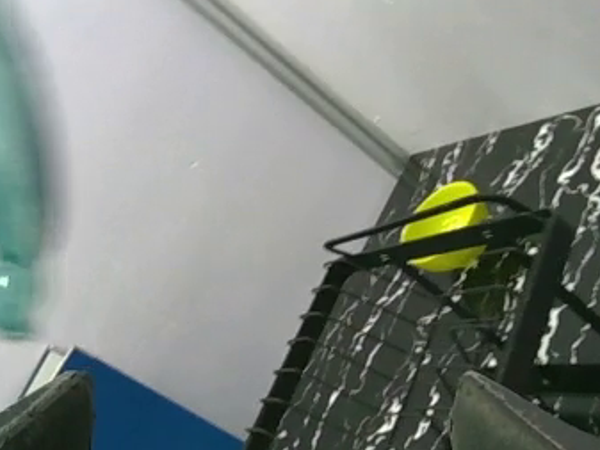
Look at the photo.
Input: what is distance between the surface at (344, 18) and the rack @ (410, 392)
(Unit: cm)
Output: approx. 46.3 cm
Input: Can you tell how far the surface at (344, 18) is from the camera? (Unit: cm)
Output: approx. 89.2 cm
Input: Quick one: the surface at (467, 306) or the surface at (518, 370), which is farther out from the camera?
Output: the surface at (467, 306)
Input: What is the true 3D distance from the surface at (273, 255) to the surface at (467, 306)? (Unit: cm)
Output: approx. 31.3 cm
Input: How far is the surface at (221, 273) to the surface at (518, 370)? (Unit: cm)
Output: approx. 65.3 cm
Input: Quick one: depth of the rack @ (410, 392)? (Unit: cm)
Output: approx. 75.9 cm
